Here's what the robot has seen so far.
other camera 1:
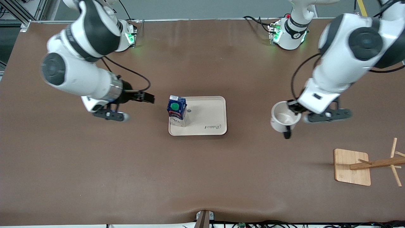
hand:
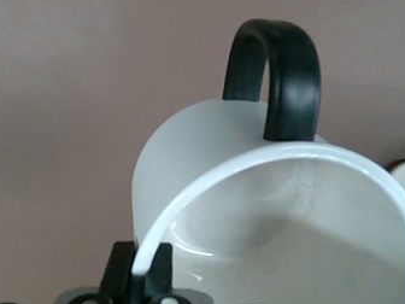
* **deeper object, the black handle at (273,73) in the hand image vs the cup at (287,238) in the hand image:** cup
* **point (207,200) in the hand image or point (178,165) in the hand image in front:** point (178,165) in the hand image
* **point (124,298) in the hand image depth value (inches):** 5
